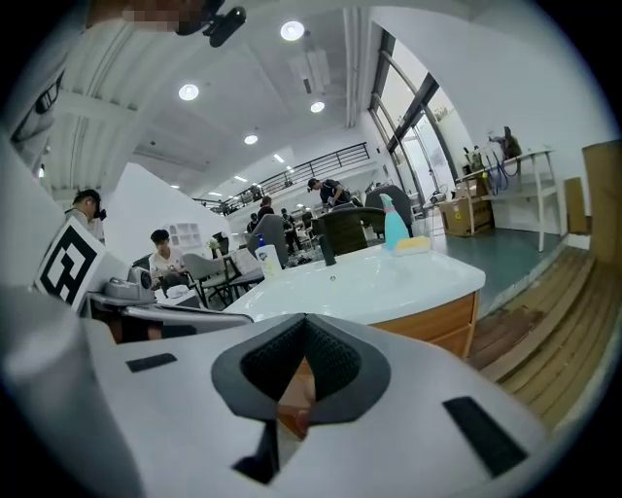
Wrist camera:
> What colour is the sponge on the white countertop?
Yellow
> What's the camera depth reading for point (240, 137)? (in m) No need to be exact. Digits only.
5.2
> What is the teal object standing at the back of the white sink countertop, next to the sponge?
A spray bottle
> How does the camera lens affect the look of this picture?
It's a wide fisheye view, with curved lines and dark, rounded corners.
